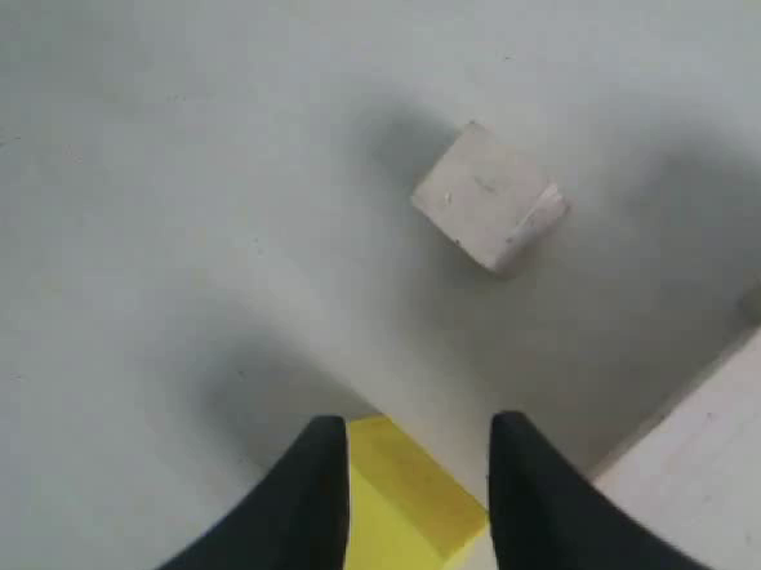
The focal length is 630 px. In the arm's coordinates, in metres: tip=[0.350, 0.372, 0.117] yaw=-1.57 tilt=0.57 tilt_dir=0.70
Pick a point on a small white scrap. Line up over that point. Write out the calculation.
Small white scrap: pixel (485, 194)
Where the gripper would land: (544, 394)
Offset right in the image ≈ -0.016 m
Offset up in the image ≈ 0.075 m
Image right, in the arm's axes = (cos(yaw), sin(yaw)) = (cos(-1.57), sin(-1.57)) = (0.001, -1.000)
Image up, in the arm's axes = (-sin(yaw), cos(yaw)) = (1.000, 0.001)
Move = offset right × image right + offset up × image up = -0.016 × (0.001, -1.000) + 0.075 × (1.000, 0.001) = (0.075, 0.016) m
Goal = tip + move = (0.350, 0.372) + (0.075, 0.016) = (0.425, 0.388) m
Distance to move = √(0.075² + 0.016²) = 0.077 m
Lined up before the move (within 0.02 m)? 0.077 ≥ 0.02, so no
